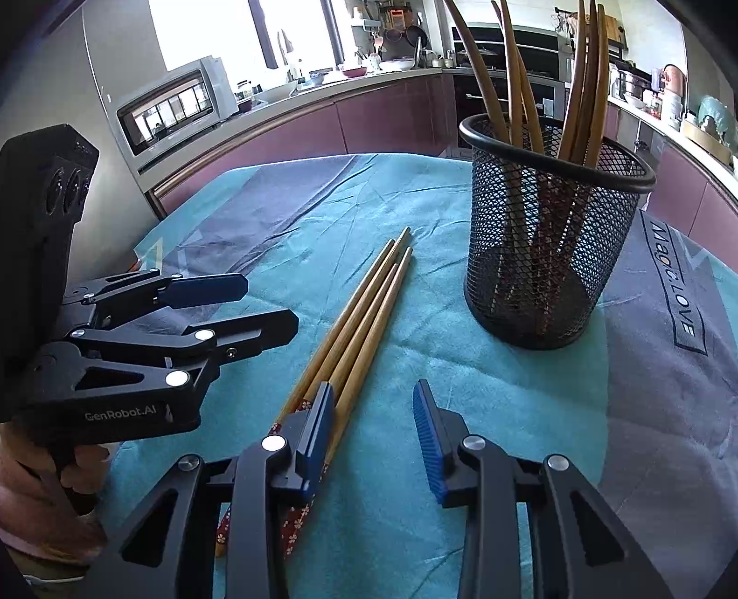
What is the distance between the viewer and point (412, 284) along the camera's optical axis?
163mm

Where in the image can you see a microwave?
(174,105)

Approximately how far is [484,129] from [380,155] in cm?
20.5

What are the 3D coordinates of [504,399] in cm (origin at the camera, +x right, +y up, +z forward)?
(5.8, -4.2, 10.8)

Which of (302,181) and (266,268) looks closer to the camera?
(266,268)

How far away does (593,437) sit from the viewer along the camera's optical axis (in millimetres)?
83

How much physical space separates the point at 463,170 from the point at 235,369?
0.836 ft

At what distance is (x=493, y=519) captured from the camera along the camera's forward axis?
0.044 metres

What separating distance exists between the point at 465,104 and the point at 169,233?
207.4cm

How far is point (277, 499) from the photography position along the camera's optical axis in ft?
0.193

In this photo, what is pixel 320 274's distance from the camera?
0.600 feet

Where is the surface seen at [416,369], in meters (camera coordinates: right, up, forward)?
(0.022, -0.032, 0.126)

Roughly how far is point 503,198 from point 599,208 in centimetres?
3.6

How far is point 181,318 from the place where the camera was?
181mm

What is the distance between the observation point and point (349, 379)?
123mm

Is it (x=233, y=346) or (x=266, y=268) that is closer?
(x=233, y=346)

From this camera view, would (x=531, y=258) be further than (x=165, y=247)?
No

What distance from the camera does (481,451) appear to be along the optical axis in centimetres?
6.8
